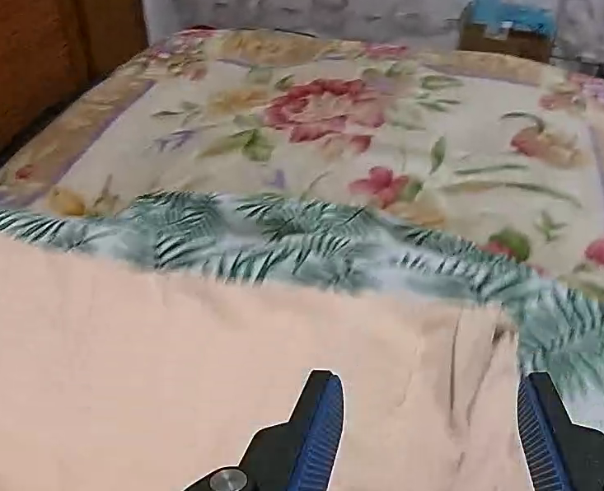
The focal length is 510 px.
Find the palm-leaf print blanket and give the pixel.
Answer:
(302, 231)

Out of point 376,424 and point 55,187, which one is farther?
point 55,187

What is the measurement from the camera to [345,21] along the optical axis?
1.934 metres

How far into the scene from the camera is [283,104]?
103.9 cm

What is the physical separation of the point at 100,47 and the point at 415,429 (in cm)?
145.5

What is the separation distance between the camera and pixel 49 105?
117.1 cm

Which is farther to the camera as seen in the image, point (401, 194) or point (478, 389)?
point (401, 194)

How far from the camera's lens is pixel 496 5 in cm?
163.1

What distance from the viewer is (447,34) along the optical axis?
5.993ft

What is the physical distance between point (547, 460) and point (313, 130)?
90.4 centimetres

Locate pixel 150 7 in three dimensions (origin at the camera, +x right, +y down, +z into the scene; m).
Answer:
(-0.728, -1.032, 2.072)

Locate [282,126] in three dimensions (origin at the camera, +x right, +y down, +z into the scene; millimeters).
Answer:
(-43, -223, 967)

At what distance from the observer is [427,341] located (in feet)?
0.828

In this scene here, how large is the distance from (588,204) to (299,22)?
1590 millimetres

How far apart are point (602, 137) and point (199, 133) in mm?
805

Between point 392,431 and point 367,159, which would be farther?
point 367,159

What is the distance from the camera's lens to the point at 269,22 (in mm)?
2039

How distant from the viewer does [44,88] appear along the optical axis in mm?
1144
